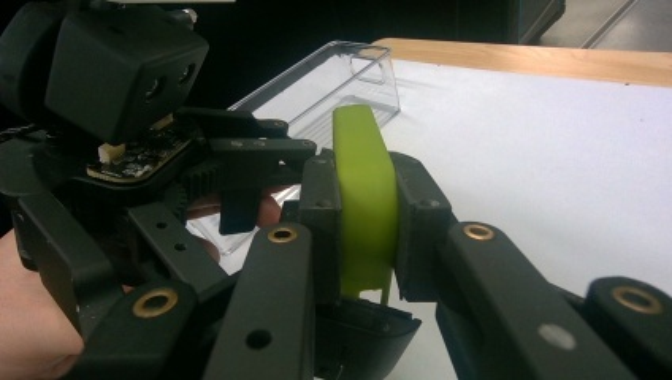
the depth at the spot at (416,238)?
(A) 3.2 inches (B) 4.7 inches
A
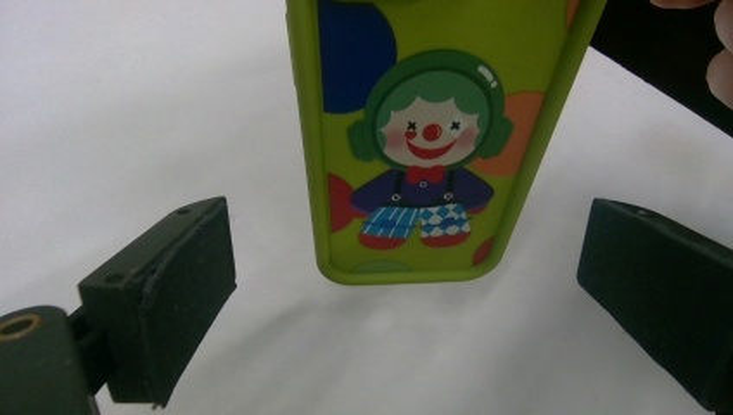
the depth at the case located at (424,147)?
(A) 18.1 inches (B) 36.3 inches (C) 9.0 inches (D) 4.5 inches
D
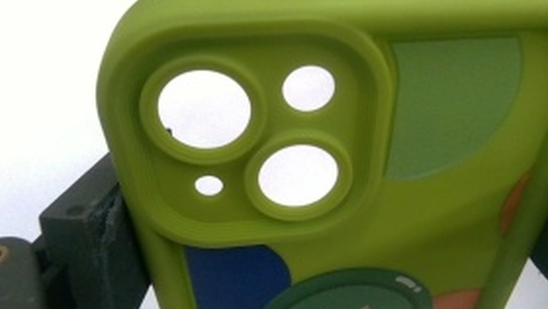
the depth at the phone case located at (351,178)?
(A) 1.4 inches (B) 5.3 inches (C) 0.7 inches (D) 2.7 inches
D
